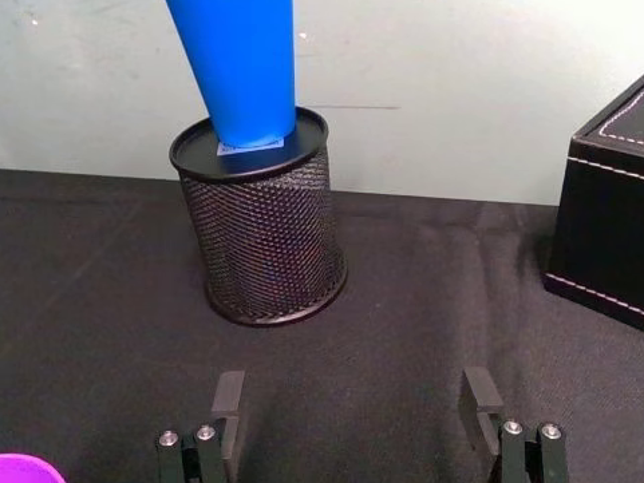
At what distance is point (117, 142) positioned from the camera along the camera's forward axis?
81.3cm

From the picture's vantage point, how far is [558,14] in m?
0.510

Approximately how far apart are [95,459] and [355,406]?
12.2cm

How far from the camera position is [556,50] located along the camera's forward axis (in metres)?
0.532

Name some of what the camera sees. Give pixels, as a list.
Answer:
- mesh holder (264, 232)

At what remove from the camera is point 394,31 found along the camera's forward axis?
57.1 centimetres

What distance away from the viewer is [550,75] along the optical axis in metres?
0.549

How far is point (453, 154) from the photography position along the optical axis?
2.110 ft

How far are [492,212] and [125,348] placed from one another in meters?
0.248

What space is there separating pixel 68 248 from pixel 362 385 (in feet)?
0.817

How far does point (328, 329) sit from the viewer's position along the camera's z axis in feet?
0.958

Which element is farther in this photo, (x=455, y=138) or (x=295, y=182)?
(x=455, y=138)

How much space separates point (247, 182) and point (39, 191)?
302 mm

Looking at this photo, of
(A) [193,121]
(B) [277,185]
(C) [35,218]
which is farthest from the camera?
(A) [193,121]

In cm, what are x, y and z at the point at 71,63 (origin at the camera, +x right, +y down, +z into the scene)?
(-36.3, -25.8, 74.4)

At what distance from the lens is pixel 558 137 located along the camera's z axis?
1.931 ft

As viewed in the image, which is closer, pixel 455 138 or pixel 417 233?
pixel 417 233

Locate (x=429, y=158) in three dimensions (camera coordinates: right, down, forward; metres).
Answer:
(0.134, -0.104, 0.657)
